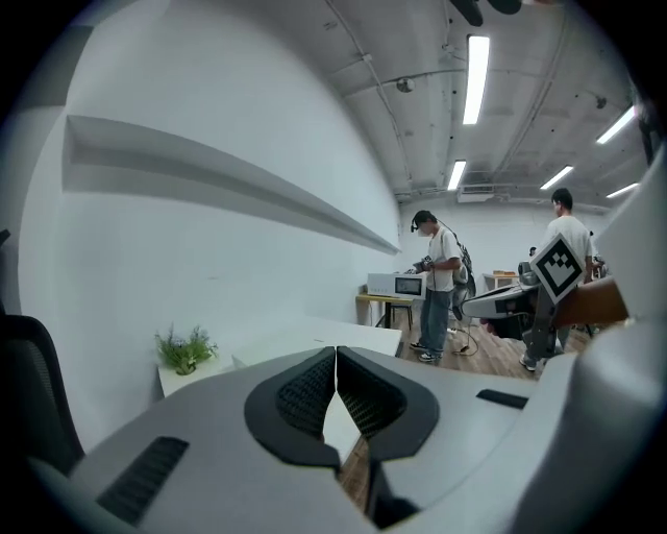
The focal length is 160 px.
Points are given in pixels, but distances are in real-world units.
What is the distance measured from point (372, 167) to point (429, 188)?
292.1 centimetres

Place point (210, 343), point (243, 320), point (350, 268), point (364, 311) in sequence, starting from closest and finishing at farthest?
point (210, 343), point (243, 320), point (350, 268), point (364, 311)

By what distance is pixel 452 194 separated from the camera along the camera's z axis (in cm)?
410.5

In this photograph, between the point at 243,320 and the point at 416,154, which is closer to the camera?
the point at 243,320

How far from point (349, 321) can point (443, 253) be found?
1.170 metres

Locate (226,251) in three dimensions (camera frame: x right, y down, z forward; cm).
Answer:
(-45.4, -6.3, 58.8)

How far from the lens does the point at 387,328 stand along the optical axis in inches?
72.95

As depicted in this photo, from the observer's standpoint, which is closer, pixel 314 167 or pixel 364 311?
pixel 314 167

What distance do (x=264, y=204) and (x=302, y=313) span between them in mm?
694

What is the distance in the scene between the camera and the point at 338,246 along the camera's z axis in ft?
4.734

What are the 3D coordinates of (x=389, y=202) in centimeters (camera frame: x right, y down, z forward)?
(121.8, -140.9, 320.4)

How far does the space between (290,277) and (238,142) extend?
2.367ft

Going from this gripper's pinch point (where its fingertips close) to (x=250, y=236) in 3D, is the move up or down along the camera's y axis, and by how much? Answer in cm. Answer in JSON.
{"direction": "up", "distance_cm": 19.9}

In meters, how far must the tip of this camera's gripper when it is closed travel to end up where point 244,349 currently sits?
0.488

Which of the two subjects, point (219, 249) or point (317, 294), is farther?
point (317, 294)

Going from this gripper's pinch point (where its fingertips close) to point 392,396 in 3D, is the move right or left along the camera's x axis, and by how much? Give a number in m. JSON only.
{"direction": "right", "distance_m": 0.020}

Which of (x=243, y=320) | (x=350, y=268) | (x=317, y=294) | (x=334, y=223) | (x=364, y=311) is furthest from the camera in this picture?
(x=364, y=311)

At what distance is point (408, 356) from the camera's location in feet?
5.285

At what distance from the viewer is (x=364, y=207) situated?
164.9 cm

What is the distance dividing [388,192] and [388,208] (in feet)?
1.745

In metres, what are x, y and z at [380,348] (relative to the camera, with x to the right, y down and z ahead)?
(0.179, 0.314, 0.546)

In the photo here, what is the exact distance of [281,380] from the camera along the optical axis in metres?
0.066

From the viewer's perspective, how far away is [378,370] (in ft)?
0.244

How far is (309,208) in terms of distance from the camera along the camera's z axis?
3.460ft

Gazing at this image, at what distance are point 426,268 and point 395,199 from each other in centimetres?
354.9

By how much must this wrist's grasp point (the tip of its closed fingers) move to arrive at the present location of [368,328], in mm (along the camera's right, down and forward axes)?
(168, 260, 651)

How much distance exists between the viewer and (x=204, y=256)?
1.666 feet
